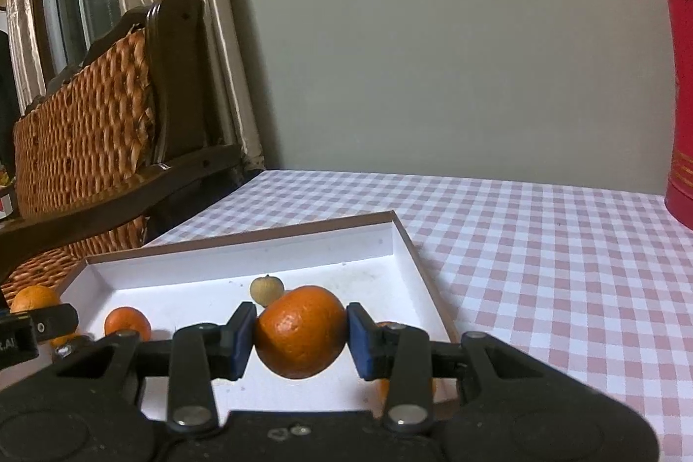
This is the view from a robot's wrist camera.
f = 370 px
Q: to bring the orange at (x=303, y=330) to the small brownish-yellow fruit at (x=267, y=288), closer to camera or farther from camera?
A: farther
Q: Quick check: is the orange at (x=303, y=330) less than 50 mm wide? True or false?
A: True
